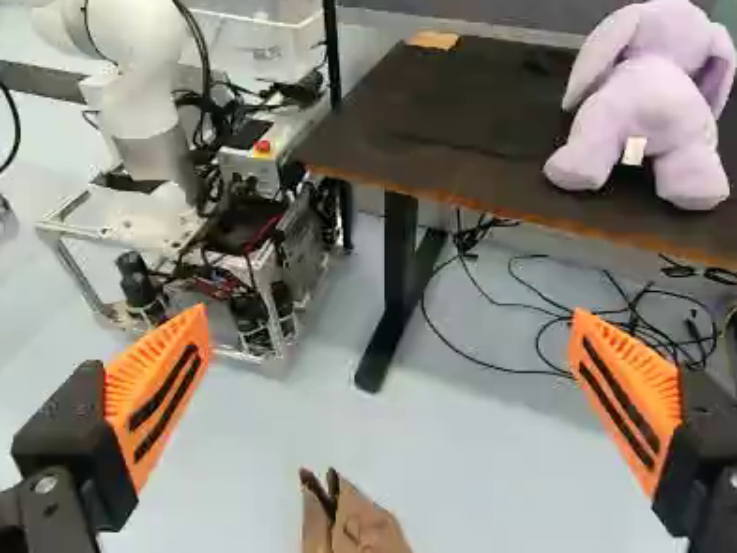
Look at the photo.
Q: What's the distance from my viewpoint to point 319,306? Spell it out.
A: One hundred twenty-seven centimetres.
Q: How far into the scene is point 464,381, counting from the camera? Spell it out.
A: One hundred eleven centimetres.
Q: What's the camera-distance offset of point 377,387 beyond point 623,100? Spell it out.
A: Fifty-eight centimetres.
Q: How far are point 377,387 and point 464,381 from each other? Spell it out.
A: Twenty-one centimetres.
